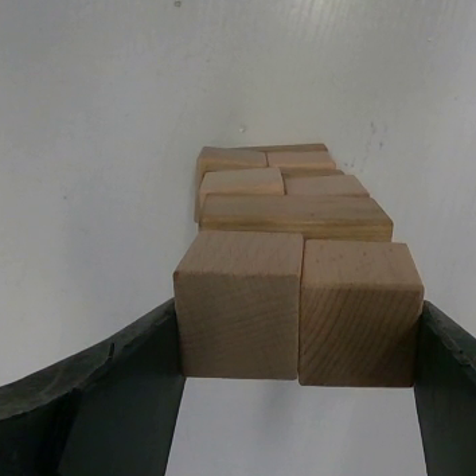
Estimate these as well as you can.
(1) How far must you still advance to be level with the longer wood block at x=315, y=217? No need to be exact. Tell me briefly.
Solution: 3 cm forward.
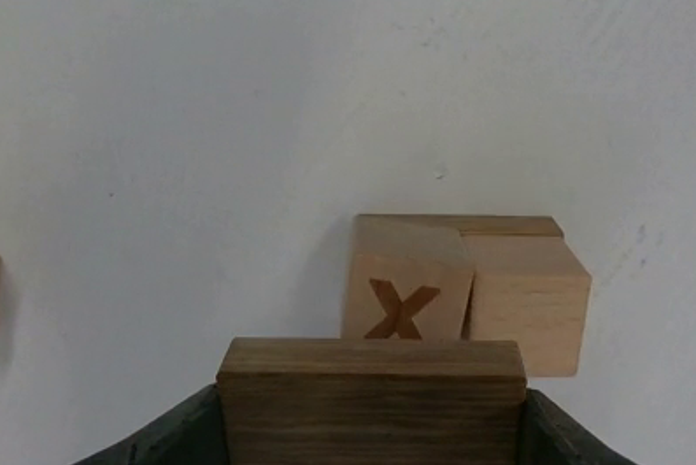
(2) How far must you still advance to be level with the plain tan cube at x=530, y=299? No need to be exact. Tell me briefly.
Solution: 3 cm forward.
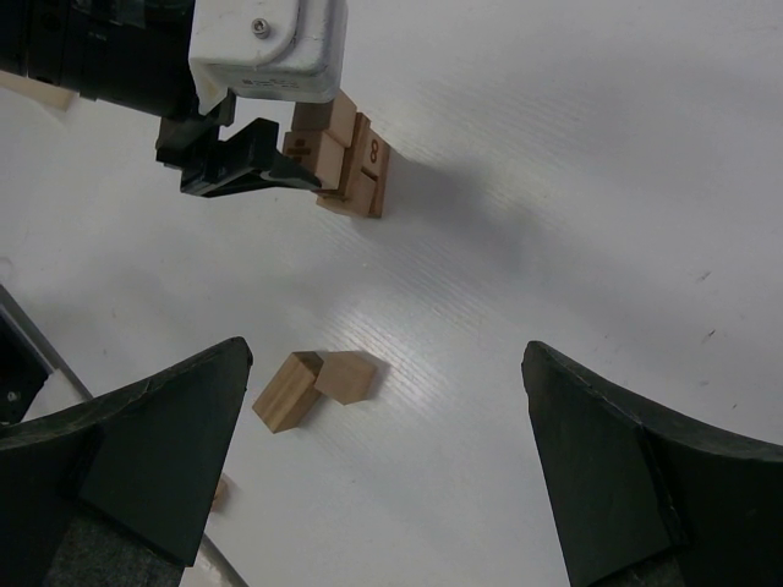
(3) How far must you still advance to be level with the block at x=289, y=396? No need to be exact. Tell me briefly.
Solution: 9 cm forward.
